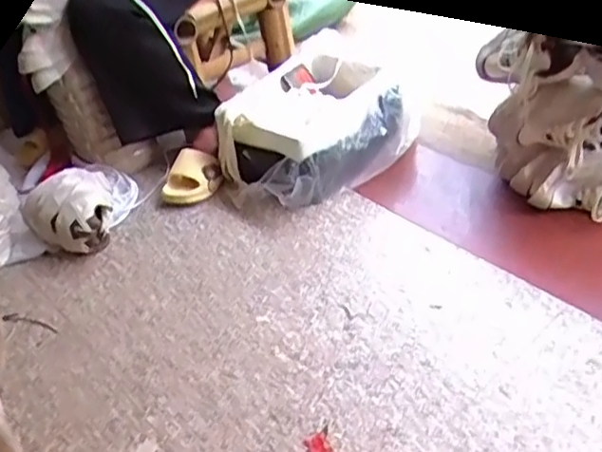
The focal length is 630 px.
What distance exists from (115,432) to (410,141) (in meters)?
0.84

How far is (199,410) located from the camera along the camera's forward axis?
3.170ft

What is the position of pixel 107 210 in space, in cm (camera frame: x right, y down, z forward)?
(-39.4, -3.2, 128.7)

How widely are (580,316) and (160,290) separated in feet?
2.42

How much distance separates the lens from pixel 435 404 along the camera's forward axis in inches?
36.38

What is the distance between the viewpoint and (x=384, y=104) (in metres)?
1.31

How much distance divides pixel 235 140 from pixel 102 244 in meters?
0.35

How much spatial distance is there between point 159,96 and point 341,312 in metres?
0.63

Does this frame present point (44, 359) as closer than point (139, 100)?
Yes

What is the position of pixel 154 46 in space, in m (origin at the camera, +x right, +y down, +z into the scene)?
(-0.298, -0.365, 1.279)

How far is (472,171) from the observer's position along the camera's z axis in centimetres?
128.3

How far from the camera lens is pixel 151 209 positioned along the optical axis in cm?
139.3

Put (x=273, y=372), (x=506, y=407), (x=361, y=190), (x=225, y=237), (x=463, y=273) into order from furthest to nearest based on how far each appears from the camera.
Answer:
(x=361, y=190) → (x=225, y=237) → (x=463, y=273) → (x=273, y=372) → (x=506, y=407)

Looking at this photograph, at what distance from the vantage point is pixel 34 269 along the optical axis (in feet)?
4.30

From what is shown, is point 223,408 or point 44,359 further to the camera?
point 44,359

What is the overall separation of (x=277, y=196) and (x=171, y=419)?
1.650ft

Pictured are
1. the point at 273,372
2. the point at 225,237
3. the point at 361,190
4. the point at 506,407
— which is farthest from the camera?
the point at 361,190

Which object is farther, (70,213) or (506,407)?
(70,213)

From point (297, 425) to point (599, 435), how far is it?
41.7cm

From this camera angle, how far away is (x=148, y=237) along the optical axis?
132.9 cm

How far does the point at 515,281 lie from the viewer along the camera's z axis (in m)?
1.09

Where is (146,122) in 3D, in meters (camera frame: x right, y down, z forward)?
(-0.344, -0.232, 1.405)

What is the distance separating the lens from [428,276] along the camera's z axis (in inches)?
44.05
